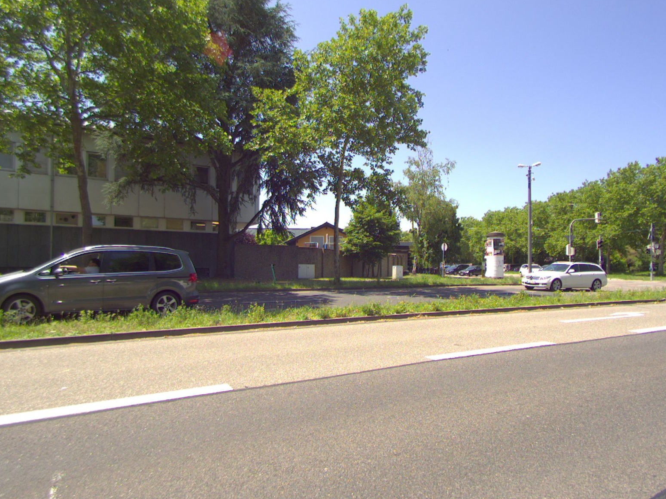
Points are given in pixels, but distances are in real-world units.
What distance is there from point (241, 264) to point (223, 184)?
6103mm

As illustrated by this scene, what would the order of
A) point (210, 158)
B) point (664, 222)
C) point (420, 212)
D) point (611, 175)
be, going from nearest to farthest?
point (210, 158), point (420, 212), point (664, 222), point (611, 175)

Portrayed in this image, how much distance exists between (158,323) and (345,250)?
27.8 meters

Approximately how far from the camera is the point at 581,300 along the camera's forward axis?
579 inches

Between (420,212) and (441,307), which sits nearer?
(441,307)

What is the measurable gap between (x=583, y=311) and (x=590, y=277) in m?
12.3

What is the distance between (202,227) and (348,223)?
1340 cm

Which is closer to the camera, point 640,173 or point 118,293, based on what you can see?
point 118,293

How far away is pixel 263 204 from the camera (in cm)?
2501

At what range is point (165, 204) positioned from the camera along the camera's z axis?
25898 mm

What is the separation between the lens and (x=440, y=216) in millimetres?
42406

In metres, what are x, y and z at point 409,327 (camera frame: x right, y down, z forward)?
(1.58, 1.56, 8.91)

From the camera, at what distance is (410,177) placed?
45669 mm

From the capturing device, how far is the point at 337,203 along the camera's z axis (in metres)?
20.8

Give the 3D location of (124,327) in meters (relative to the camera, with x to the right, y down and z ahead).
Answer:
(-3.82, 1.37, 7.56)

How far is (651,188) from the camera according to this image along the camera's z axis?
58.6 metres

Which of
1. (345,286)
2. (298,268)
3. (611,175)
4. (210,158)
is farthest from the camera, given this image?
(611,175)

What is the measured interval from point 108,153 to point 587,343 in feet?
83.0

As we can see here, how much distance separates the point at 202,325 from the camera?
8.01 metres

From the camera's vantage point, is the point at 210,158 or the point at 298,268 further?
the point at 298,268

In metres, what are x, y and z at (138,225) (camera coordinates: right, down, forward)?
(-12.02, -1.42, 25.53)

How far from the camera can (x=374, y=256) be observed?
35.2 m

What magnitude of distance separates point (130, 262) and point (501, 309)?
1004 cm
